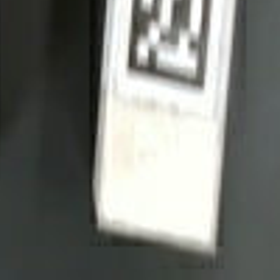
depth check: pixel x=12, y=94 beyond pixel x=169, y=169? Write 1 for yes and 0 for no.
=> 1
How far off is the leg located at x=178, y=32 from whoever took this picture in millimetres?
=> 108 mm
What depth would a depth sensor at the camera report for pixel x=228, y=273 in millimetres?
=> 145 mm
